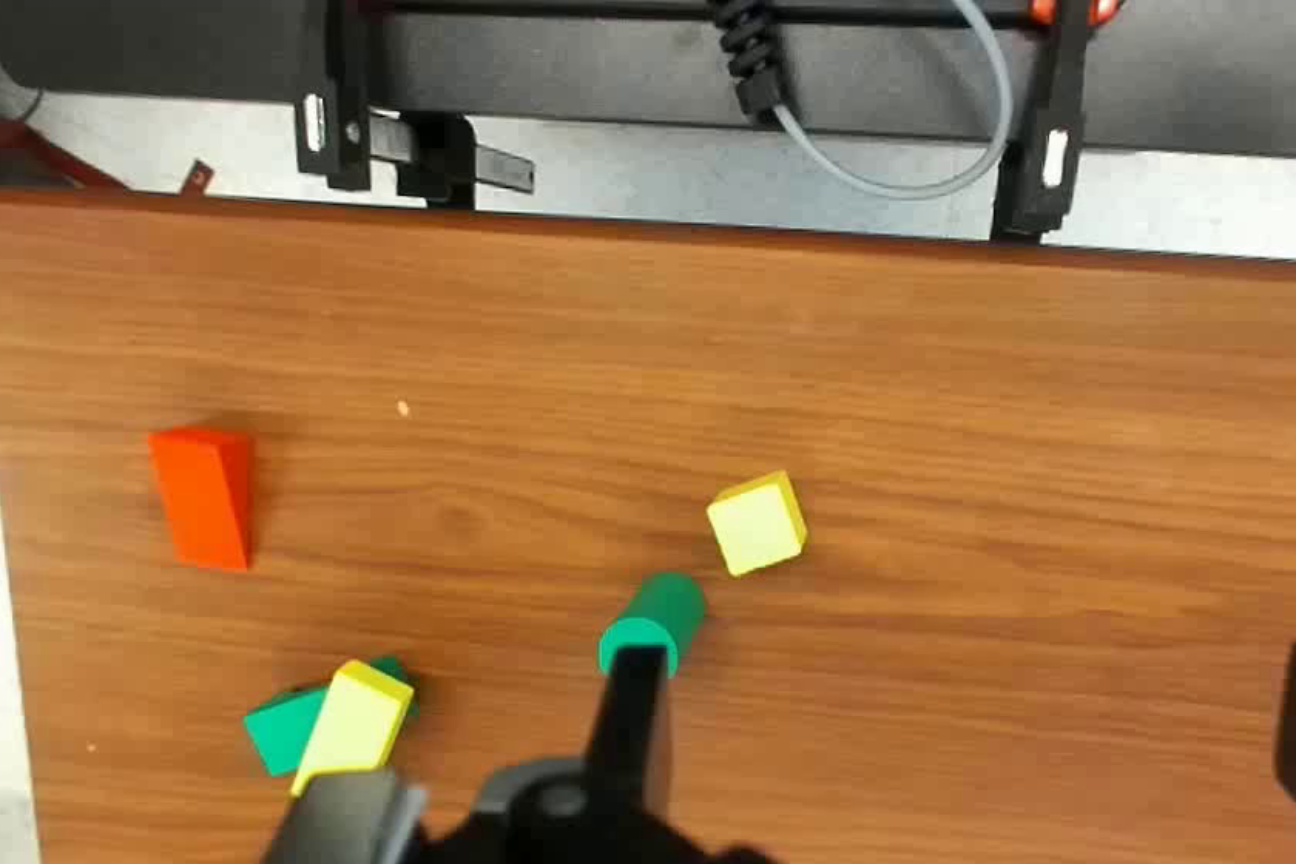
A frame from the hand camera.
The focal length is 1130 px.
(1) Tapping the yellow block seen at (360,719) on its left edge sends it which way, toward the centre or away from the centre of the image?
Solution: toward the centre
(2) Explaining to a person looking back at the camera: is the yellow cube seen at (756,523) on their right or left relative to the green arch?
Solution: left
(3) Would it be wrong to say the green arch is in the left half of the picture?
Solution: no
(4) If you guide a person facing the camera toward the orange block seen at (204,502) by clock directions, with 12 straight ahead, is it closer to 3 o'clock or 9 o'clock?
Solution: 3 o'clock
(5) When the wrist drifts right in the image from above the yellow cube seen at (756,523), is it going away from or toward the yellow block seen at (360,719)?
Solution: away from
